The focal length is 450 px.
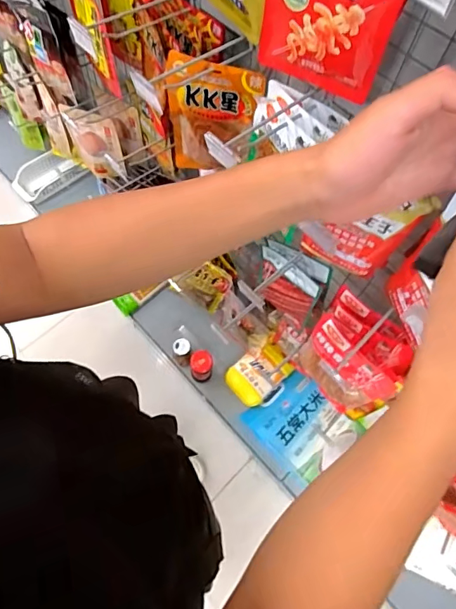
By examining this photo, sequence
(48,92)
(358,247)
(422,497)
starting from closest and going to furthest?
(422,497) < (358,247) < (48,92)

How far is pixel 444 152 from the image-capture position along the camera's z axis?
280mm

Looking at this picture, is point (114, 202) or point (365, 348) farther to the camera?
point (365, 348)

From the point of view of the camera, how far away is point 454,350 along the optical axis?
0.254 metres

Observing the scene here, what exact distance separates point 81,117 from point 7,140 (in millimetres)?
1014

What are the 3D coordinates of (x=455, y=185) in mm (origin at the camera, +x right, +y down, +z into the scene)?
(163, -85, 306)

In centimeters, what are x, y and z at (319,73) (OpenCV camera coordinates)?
(13.0, -32.8, 59.6)

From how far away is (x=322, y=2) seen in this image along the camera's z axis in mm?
495

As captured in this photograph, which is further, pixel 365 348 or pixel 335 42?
pixel 365 348

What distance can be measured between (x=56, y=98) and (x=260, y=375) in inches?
39.42

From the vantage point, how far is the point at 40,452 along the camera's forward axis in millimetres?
307

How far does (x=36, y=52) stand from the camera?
3.255 ft

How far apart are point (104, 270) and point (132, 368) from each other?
1.223 metres

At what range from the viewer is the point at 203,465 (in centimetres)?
140.9

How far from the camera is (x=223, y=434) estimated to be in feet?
4.711

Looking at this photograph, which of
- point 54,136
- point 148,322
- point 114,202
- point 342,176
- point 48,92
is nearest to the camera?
point 342,176

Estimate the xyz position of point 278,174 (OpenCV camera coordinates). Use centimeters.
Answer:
(3.3, -8.6, 28.6)

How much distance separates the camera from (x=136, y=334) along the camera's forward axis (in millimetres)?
1561

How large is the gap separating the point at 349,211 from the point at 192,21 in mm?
650

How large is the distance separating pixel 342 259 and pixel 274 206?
499mm

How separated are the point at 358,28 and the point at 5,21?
101.5cm

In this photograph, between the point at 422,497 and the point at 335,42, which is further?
the point at 335,42

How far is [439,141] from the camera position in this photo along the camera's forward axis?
0.270m
